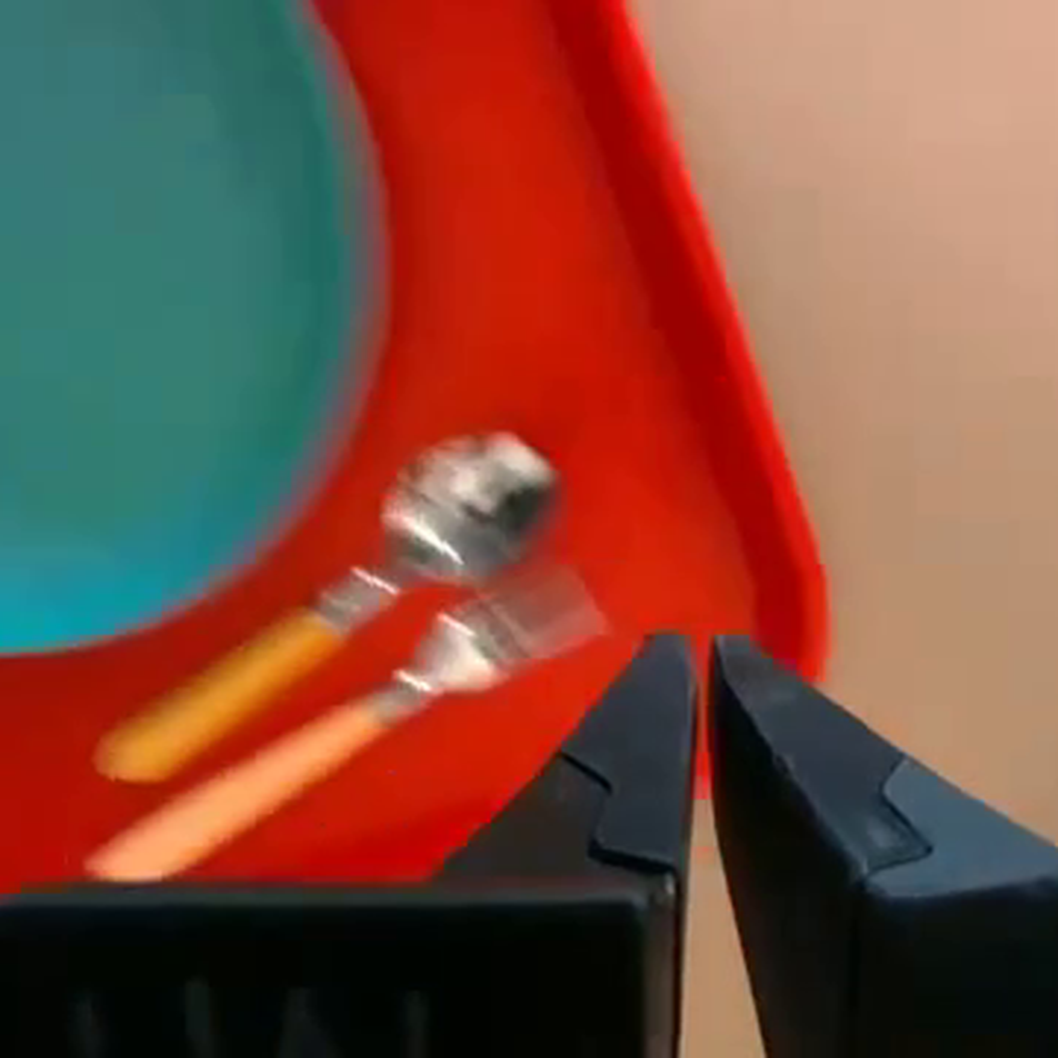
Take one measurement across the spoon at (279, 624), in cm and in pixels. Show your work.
Actual span ≈ 20.5 cm
Edge pixels: (122, 723), (545, 458)
Span in the image = √((545 − 122)² + (723 − 458)²) = 499 px
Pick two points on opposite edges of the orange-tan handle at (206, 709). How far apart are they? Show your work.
Actual span ≈ 11.4 cm
Edge pixels: (107, 775), (333, 626)
Span in the image = √((333 − 107)² + (775 − 626)²) = 271 px
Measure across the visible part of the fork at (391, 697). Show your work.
Actual span ≈ 24.0 cm
Edge pixels: (90, 869), (583, 588)
Span in the image = √((583 − 90)² + (869 − 588)²) = 567 px
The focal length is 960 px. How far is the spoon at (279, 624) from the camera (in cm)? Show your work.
Distance from the camera = focal length × actual span ÷ span in the image = 960 × 20.5 ÷ 499 = 39.4 cm
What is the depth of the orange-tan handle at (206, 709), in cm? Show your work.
Distance from the camera = focal length × actual span ÷ span in the image = 960 × 11.4 ÷ 271 = 40.4 cm
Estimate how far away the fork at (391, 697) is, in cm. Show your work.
Distance from the camera = focal length × actual span ÷ span in the image = 960 × 24.0 ÷ 567 = 40.6 cm
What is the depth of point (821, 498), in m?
0.392
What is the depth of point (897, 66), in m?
0.361
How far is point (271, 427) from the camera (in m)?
0.342
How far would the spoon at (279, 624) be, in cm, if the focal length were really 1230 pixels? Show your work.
Distance from the camera = focal length × actual span ÷ span in the image = 1230 × 20.5 ÷ 499 = 50.5 cm
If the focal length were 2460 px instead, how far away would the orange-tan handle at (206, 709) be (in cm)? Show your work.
Distance from the camera = focal length × actual span ÷ span in the image = 2460 × 11.4 ÷ 271 = 103.5 cm
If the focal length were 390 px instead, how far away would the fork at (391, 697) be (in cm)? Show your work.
Distance from the camera = focal length × actual span ÷ span in the image = 390 × 24.0 ÷ 567 = 16.5 cm
